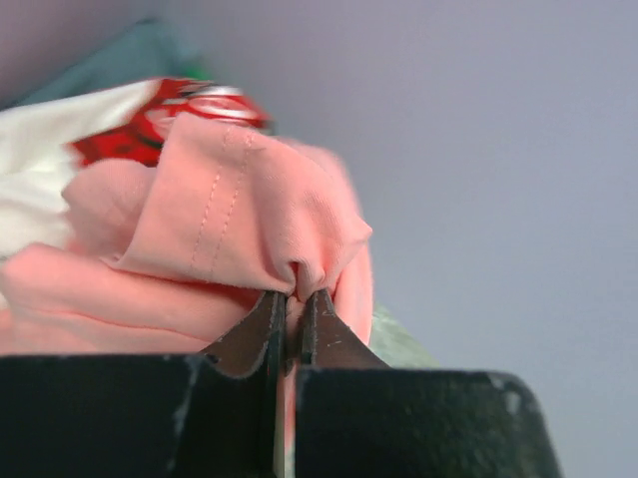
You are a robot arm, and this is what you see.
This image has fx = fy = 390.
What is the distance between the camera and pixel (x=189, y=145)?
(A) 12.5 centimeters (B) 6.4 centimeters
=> A
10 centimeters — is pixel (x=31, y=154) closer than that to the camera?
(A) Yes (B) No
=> B
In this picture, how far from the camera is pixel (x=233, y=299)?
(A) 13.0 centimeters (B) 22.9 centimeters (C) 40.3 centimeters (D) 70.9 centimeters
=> A
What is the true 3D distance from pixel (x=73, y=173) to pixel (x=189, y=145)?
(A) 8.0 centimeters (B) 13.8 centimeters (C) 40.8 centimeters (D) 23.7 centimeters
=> D
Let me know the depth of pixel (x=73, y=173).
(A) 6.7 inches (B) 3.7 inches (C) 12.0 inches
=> C
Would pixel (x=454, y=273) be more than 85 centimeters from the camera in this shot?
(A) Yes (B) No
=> B
